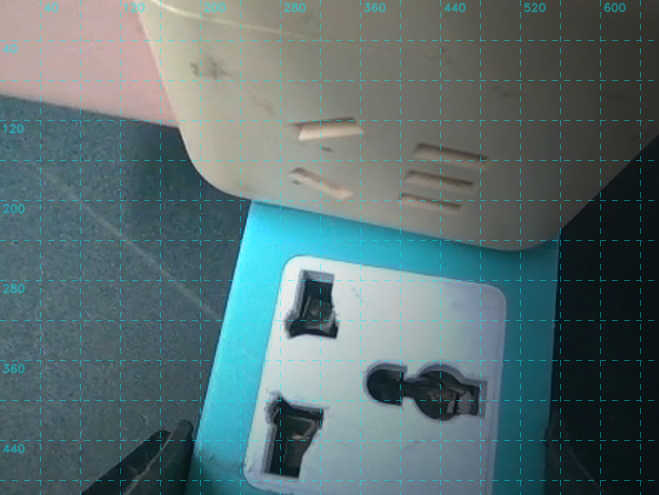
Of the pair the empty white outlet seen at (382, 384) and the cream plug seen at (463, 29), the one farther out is the empty white outlet.
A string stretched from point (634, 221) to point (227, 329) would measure 3.5 inches.
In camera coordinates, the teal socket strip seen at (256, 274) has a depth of 3.7 inches.
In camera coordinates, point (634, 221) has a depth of 5.1 inches.
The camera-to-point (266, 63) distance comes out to 2.4 inches.
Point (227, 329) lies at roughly 3.6 inches from the camera.
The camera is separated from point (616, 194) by 5.2 inches.
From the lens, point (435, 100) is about 2.4 inches away.
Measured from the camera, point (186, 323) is 4.8 inches away.
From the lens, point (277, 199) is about 3.6 inches away.
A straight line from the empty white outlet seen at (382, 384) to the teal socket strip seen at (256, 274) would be 1.0 inches long.
